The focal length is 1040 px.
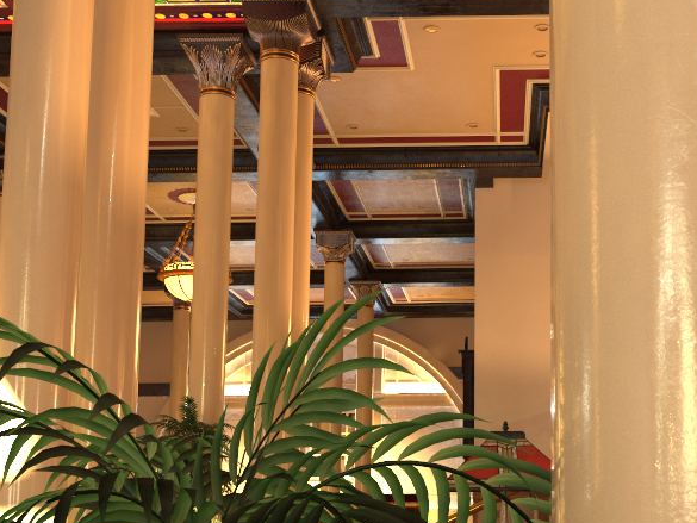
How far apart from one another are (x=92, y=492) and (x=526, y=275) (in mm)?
14620

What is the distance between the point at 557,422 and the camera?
1223mm

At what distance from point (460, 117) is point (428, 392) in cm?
1349

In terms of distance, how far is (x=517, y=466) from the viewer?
1306 millimetres

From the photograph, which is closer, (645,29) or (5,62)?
(645,29)

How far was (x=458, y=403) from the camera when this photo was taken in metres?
26.0

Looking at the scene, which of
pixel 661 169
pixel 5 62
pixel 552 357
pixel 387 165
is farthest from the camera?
pixel 387 165

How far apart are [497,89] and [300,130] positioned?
3102 millimetres

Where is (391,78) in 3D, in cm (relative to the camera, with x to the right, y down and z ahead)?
(52, -218, 1280)

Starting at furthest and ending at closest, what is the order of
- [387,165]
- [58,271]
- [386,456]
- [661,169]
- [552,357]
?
[386,456] > [387,165] > [58,271] > [552,357] > [661,169]

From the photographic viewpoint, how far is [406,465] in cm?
136

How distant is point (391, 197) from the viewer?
17.5 metres

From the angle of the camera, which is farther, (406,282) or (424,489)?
(406,282)

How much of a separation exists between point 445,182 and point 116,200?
11177 mm

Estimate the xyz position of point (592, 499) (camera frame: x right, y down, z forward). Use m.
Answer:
(0.28, 0.27, 1.12)

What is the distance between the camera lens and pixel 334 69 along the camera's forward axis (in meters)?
11.9

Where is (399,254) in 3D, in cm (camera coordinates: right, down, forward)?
(107, -13, 2133)

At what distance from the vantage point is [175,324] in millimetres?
22866

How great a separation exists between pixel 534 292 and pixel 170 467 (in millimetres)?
14431

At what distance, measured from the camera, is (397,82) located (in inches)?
509

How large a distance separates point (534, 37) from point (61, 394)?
8.04 metres

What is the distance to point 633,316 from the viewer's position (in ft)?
3.69

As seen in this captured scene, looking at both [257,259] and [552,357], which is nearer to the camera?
[552,357]
